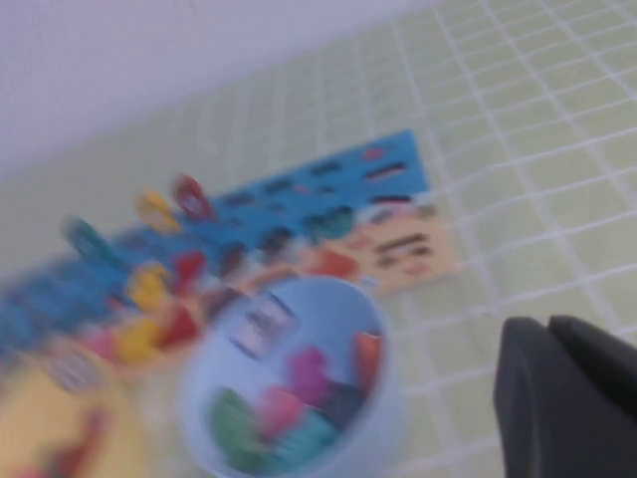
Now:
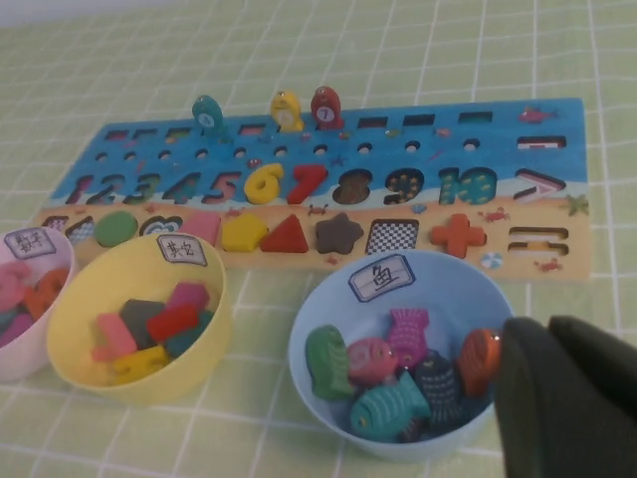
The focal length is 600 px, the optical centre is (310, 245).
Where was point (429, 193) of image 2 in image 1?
[298, 243]
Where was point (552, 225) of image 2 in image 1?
[410, 233]
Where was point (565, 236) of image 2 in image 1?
[424, 240]
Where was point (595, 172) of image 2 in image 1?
[436, 182]
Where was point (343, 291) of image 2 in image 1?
[229, 351]
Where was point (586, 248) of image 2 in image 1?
[444, 244]
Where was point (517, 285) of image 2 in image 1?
[394, 296]
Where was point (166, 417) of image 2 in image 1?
out of view
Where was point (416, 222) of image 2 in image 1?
[292, 272]
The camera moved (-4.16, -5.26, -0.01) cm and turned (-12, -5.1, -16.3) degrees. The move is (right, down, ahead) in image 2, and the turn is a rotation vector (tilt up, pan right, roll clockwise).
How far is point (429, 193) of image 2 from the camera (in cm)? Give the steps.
Match in image 1: (298, 243)
Lens distortion: small
With the camera's turn undone = (298, 243) rotated by (12, 5.1, 16.3) degrees = (371, 121)
Parallax in y = 121 - 193 = -72 px
Pixels from centre = 121 - 245 = -124 px
Depth = (focal length * move down - pixels from centre * move ahead) / parallax = (600 * (-5.26) - (-124) * (-0.01)) / (-72) = (-3156 - 1.24) / (-72) = -3157.24 / (-72) = 43.9 cm
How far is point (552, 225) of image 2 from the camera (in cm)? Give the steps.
Match in image 1: (410, 233)
Lens distortion: small
With the camera's turn undone = (410, 233) rotated by (12, 5.1, 16.3) degrees = (486, 143)
Parallax in y = 143 - 225 = -82 px
Pixels from centre = 143 - 245 = -102 px
Depth = (focal length * move down - pixels from centre * move ahead) / parallax = (600 * (-5.26) - (-102) * (-0.01)) / (-82) = (-3156 - 1.02) / (-82) = -3157.02 / (-82) = 38.5 cm
